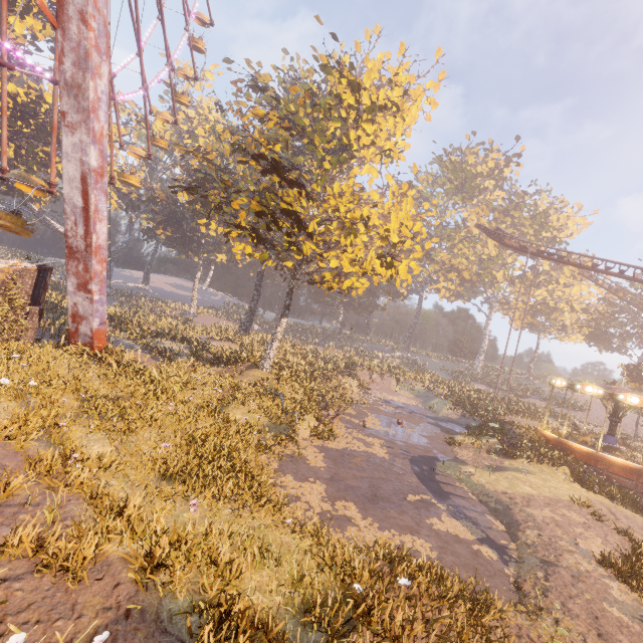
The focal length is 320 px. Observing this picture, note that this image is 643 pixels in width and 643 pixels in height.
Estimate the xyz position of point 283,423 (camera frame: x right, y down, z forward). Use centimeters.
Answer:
(-164, 443, 1397)

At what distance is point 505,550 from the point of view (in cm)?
910

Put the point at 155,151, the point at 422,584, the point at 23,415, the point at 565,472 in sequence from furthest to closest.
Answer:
the point at 155,151 → the point at 565,472 → the point at 23,415 → the point at 422,584

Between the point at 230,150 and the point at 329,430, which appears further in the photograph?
the point at 230,150

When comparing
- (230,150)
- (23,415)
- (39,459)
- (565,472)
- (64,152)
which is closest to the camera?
(39,459)

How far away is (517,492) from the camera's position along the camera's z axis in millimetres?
12703

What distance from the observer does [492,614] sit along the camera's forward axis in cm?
638

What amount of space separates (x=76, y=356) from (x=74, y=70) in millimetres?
11610

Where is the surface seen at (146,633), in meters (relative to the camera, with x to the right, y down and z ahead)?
(-2.17, 3.87, 3.99)

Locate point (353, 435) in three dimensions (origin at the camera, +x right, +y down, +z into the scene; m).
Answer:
(1.59, 5.72, 16.14)

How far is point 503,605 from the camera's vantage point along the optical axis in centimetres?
666

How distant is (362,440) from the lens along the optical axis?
15742 millimetres

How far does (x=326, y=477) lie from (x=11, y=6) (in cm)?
4833

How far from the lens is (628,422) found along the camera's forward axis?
123 ft

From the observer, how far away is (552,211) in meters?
51.9

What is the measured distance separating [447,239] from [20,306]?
53208 millimetres

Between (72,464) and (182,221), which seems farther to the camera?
(182,221)

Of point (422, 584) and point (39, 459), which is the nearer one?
point (422, 584)

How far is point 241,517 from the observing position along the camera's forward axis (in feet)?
22.9

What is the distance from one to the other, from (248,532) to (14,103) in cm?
4246

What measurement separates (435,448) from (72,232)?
20341mm

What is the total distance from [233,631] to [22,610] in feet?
8.33

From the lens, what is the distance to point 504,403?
108 ft
